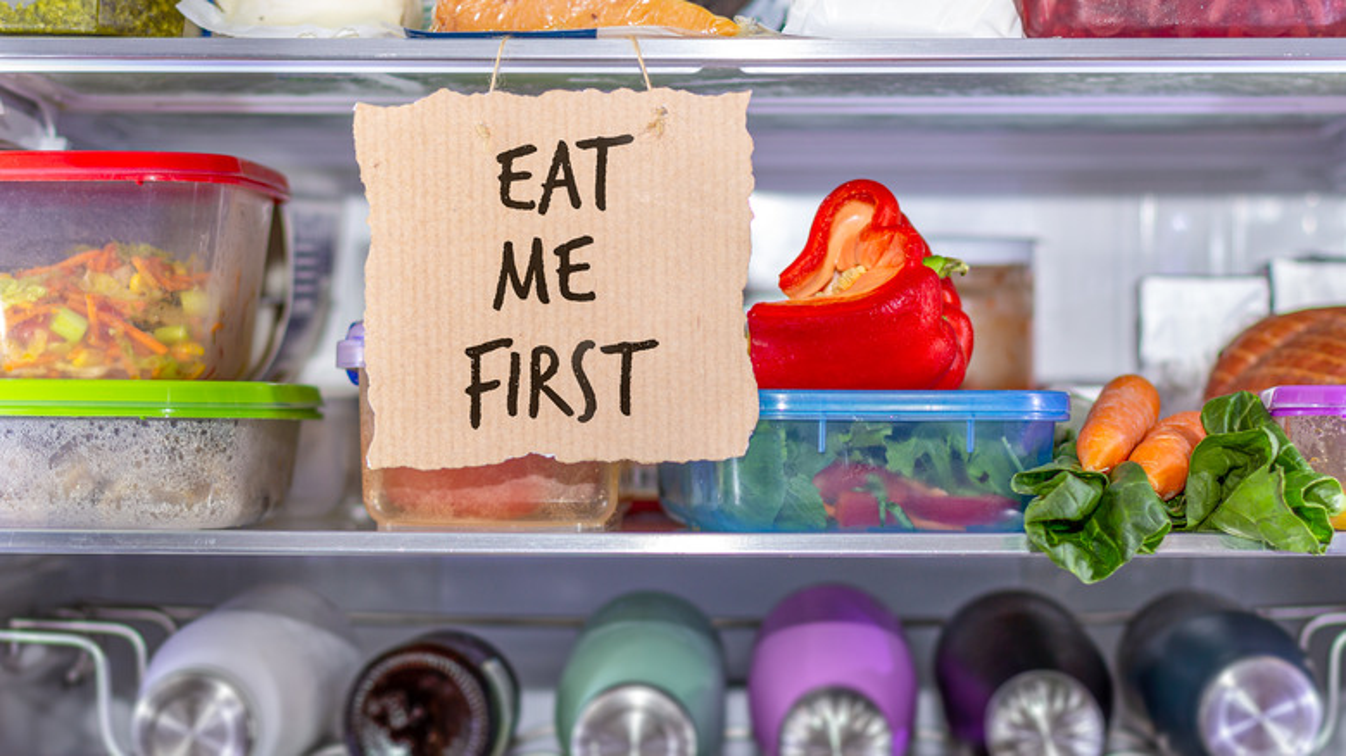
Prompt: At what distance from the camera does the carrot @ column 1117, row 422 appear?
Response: 51.7 centimeters

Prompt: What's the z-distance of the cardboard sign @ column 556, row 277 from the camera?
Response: 48.8 centimeters

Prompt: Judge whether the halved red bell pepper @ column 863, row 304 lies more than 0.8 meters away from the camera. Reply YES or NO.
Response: NO

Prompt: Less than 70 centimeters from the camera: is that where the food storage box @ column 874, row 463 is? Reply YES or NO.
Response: YES

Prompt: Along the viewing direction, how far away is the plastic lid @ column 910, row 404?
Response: 49.5 centimeters

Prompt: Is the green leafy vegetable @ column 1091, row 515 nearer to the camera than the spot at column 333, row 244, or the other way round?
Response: The green leafy vegetable @ column 1091, row 515

